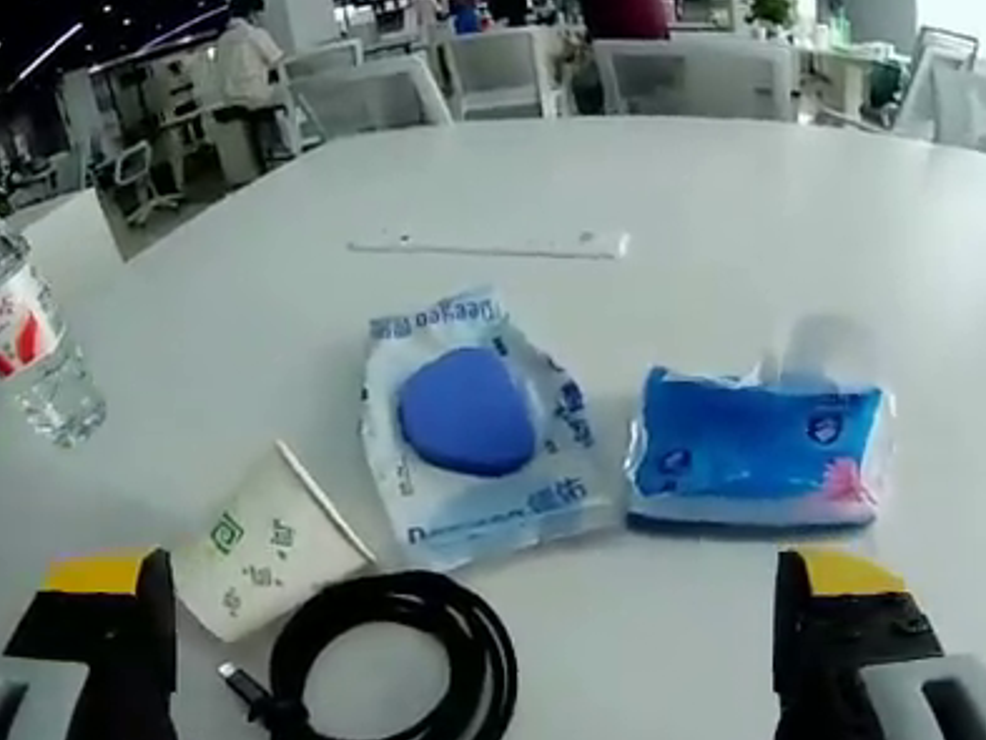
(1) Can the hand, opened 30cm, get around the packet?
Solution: Yes
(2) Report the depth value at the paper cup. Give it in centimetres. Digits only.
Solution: 20.6
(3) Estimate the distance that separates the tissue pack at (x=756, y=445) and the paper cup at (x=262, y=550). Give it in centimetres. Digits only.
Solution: 24.2
